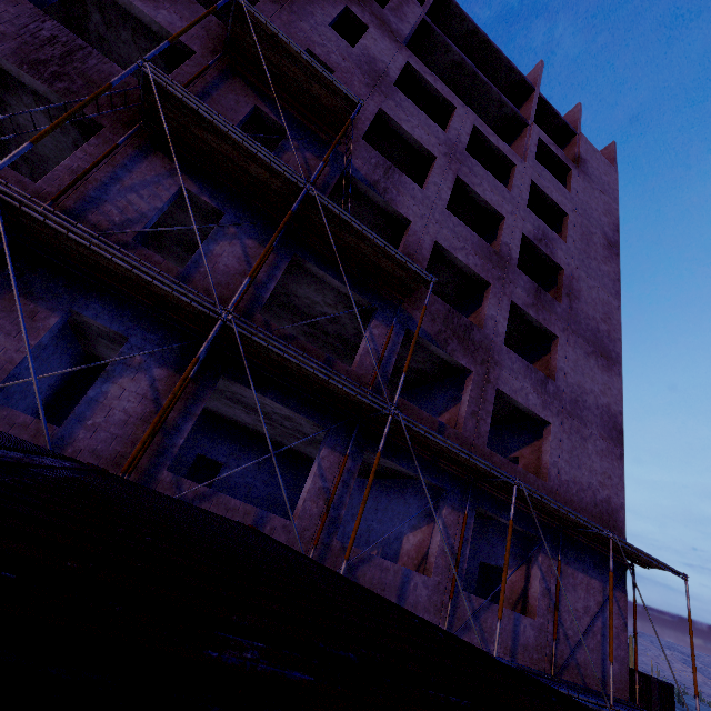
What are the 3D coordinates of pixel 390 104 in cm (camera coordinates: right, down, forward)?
(137, -979, 1389)

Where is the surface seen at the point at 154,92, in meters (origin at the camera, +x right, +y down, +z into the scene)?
(-4.06, -5.32, 7.20)

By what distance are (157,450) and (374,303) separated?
6758 millimetres

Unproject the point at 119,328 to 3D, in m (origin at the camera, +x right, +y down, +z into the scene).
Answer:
(-4.85, -0.56, 7.30)

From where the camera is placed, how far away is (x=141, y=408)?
23.3 ft

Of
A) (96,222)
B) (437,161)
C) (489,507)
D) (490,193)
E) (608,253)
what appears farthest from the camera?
(608,253)

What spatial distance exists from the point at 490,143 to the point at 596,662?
2053 cm

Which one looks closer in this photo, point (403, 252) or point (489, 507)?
point (489, 507)

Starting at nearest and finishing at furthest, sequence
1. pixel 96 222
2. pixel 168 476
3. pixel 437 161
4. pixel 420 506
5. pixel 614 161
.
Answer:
1. pixel 168 476
2. pixel 96 222
3. pixel 420 506
4. pixel 437 161
5. pixel 614 161

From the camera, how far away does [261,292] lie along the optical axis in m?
9.04

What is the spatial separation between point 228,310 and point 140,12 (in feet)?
32.1

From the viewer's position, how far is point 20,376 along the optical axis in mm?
9570

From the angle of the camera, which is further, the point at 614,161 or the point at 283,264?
the point at 614,161

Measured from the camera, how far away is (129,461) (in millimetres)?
5316

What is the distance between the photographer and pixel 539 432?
45.4 feet

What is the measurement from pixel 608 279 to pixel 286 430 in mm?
18179

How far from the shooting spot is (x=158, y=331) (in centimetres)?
764

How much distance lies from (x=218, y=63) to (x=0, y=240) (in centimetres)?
784

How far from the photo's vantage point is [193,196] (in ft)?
29.6

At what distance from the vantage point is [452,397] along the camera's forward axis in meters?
12.9

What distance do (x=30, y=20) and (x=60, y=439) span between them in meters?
9.66

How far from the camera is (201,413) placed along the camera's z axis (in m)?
15.0

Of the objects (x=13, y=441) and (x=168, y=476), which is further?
(x=168, y=476)
